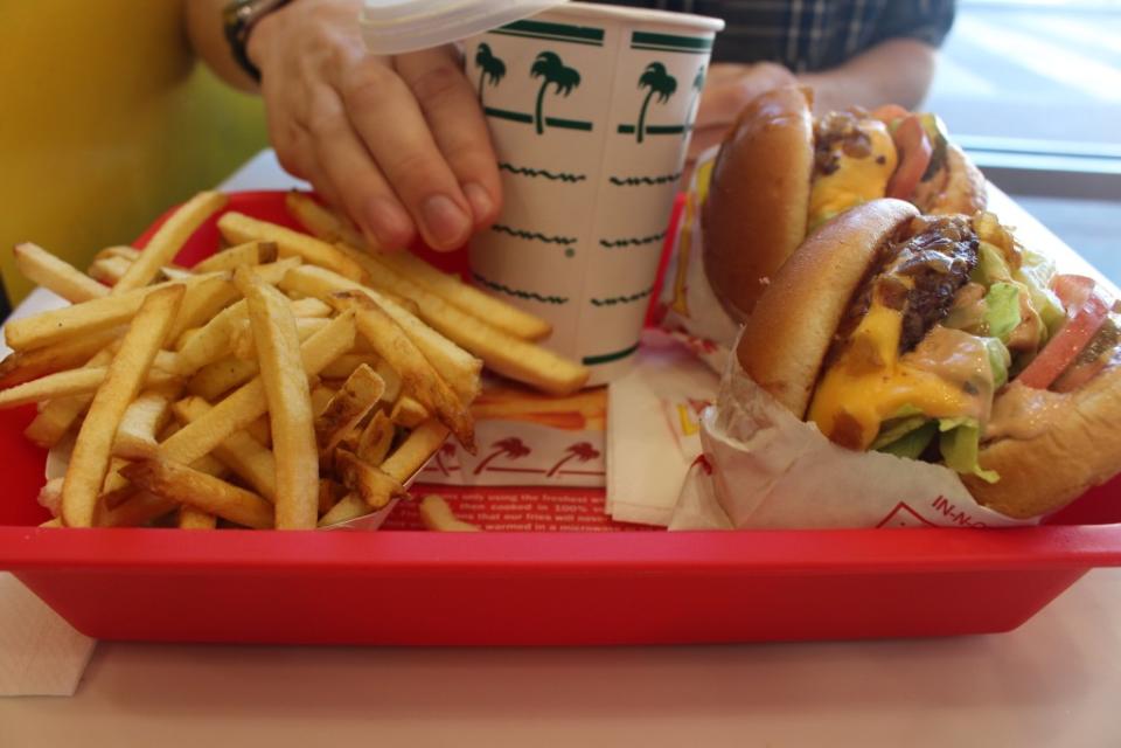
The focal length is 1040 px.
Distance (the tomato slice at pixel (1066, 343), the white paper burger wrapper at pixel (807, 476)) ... 9.3 cm
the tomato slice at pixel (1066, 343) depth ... 33.0 cm
